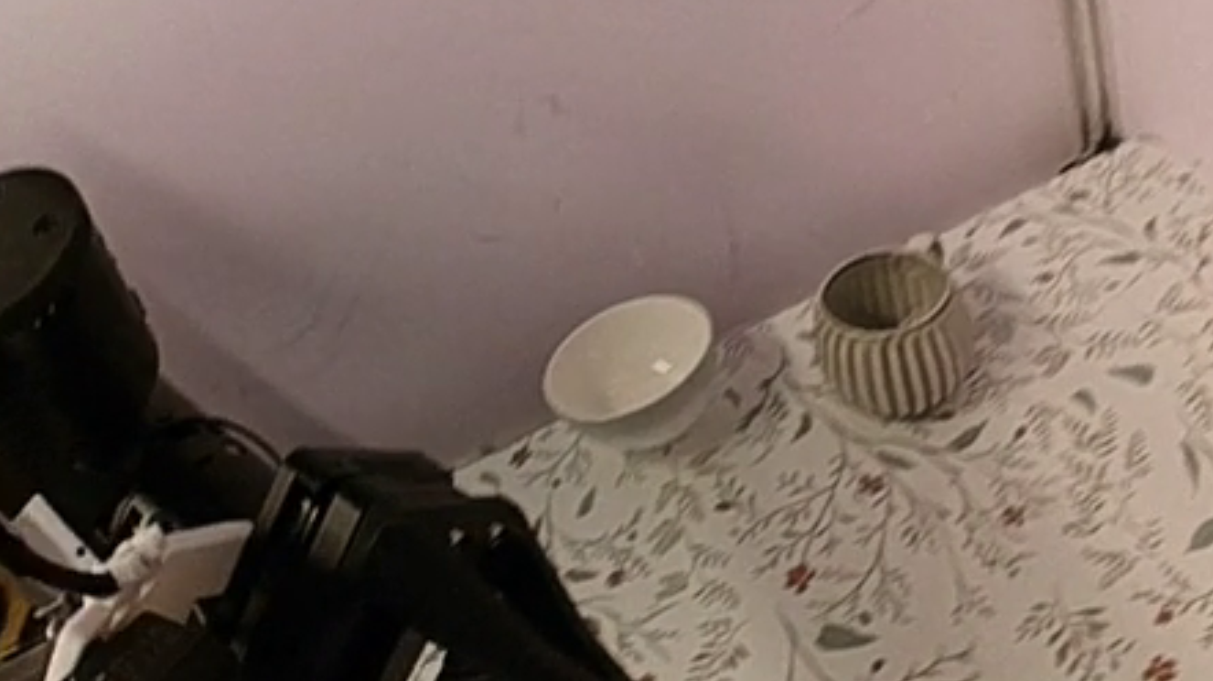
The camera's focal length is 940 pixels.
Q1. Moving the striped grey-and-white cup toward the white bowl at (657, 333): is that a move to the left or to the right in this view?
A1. Left

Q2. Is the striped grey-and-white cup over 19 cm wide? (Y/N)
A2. N

